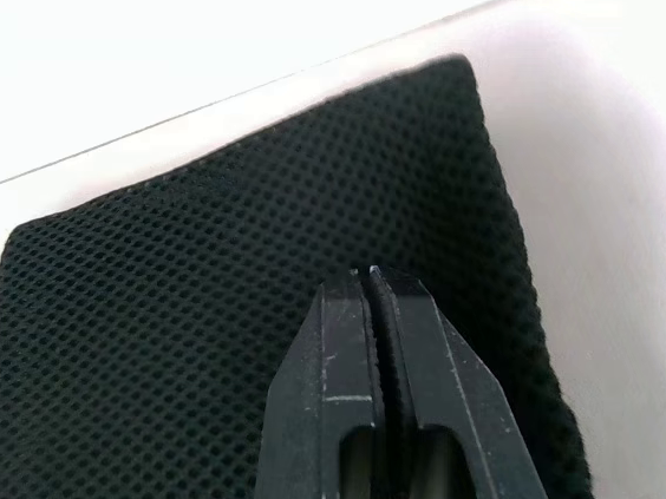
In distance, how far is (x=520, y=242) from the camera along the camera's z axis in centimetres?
8.6

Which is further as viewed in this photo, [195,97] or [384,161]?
[195,97]

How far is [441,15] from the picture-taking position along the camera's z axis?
0.404ft

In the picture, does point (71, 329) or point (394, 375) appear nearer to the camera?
point (394, 375)

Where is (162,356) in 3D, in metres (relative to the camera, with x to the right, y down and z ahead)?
(-0.039, 0.025, 0.106)

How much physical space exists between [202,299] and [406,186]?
0.173 feet

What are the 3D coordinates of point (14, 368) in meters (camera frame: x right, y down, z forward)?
(-0.085, 0.032, 0.121)

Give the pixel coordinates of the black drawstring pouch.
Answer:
[237, 317]

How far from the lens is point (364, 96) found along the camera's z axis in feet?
0.351

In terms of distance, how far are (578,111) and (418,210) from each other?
0.153 ft

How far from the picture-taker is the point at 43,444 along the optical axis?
0.108 m

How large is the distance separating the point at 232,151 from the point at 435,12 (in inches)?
2.57

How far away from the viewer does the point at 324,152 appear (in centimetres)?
10.6

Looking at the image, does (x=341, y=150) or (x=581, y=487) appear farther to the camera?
(x=341, y=150)

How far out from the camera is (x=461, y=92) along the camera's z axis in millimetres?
97

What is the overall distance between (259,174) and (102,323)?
0.055m

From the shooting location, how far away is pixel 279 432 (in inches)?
2.26

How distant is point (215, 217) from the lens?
11.4 centimetres
